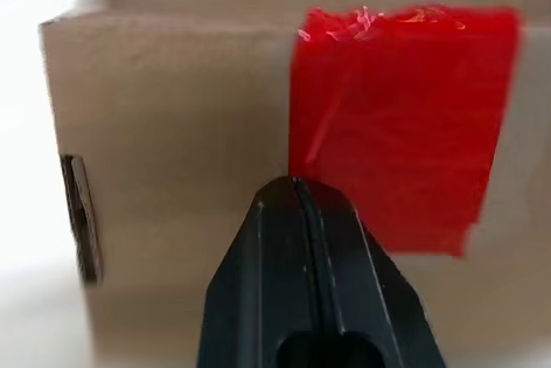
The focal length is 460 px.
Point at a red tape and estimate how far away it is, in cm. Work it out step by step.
Pixel: (400, 115)
Opposite edges: (290, 121), (499, 133)
Span in the image = sqrt((499 - 290)^2 + (133 - 121)^2) = 209 px
Actual span: about 4.4 cm
Distance = focal length * actual span / span in the image = 460 * 4.4 / 209 = 9.7 cm
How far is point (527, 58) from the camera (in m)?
0.090
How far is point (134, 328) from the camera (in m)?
0.113
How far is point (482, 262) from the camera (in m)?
0.110
